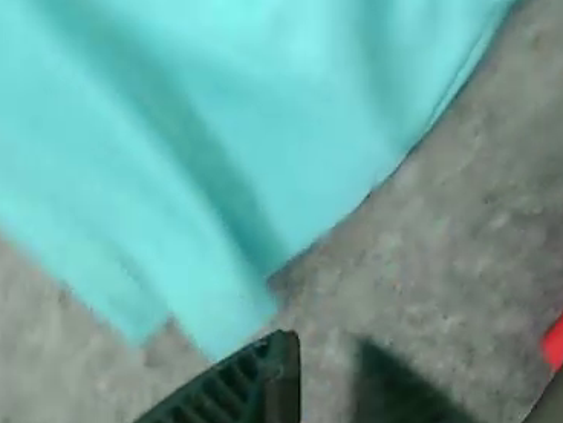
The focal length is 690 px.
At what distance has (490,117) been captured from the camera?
0.20m

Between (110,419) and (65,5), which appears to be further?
(110,419)

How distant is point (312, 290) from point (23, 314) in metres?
0.09

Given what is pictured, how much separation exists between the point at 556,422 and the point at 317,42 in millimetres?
119

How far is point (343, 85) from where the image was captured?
0.20 metres

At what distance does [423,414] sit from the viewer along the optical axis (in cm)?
10.4

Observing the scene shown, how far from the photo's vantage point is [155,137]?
0.661ft

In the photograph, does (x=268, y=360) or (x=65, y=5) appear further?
(x=65, y=5)

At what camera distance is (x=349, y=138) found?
0.20 m

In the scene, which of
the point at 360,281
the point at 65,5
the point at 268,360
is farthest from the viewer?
the point at 360,281

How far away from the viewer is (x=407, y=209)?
206mm

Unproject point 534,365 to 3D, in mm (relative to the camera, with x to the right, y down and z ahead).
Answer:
(84, 51, 222)

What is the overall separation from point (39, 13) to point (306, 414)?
144 millimetres

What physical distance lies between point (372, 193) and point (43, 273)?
3.99 inches

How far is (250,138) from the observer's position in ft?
0.66

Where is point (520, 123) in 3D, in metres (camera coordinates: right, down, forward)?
(0.070, -0.026, 0.197)

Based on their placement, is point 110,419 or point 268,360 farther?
point 110,419

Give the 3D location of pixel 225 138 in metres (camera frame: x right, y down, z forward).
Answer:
(-0.016, -0.021, 0.201)

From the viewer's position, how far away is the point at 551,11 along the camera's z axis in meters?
0.19

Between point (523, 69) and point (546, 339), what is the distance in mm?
86

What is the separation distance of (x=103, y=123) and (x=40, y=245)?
0.139 ft

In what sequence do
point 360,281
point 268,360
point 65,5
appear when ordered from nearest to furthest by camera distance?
point 268,360, point 65,5, point 360,281

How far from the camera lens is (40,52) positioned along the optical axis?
0.20m
